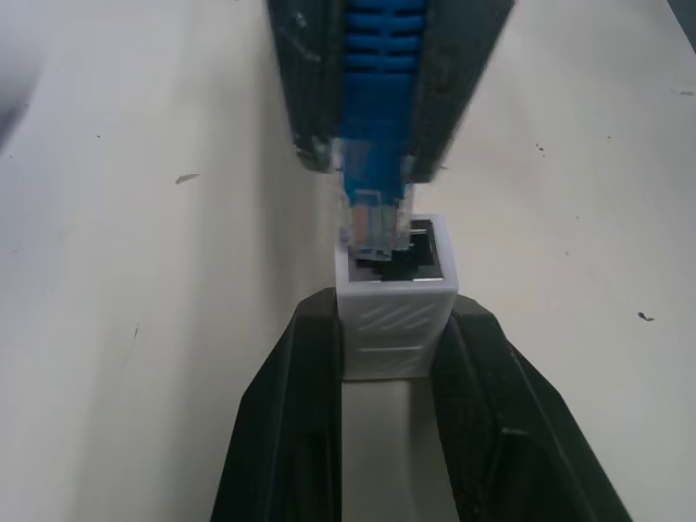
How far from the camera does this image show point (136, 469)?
0.294 feet

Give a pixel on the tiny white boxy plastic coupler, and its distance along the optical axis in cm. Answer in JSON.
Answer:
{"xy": [396, 317], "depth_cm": 7.6}

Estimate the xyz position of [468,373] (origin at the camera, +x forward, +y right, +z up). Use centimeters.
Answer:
(6.7, 1.9, -1.7)

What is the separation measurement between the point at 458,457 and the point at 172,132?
124mm

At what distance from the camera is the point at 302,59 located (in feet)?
0.169

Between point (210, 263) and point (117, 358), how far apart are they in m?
0.031

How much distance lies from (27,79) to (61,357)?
108 millimetres

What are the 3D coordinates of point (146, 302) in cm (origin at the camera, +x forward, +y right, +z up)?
(10.7, -5.1, -1.0)

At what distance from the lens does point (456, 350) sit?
73 mm

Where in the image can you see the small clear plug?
[376,224]

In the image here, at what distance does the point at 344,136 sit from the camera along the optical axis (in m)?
0.058

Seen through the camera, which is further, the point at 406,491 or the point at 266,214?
the point at 266,214

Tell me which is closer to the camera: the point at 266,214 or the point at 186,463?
the point at 186,463

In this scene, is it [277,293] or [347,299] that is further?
[277,293]

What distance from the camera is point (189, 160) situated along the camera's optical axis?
131 mm

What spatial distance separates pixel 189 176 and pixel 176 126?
22 mm

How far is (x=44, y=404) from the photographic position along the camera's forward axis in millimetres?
96

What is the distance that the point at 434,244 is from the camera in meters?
0.075

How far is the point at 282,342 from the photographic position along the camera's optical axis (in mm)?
73
